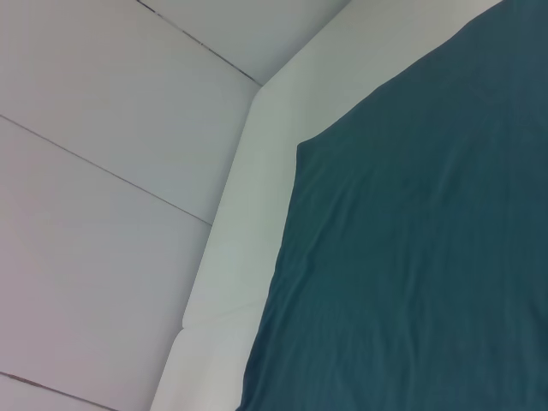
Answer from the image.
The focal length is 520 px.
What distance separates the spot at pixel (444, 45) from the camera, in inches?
24.7 inches.
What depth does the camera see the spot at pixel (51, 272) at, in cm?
It's about 88.5 centimetres away.
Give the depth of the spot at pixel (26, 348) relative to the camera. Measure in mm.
827 millimetres or so.
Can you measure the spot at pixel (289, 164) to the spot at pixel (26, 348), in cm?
51.1 centimetres
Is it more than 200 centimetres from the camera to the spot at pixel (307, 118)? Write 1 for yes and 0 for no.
0
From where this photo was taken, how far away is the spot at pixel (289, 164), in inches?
34.0 inches, roughly.
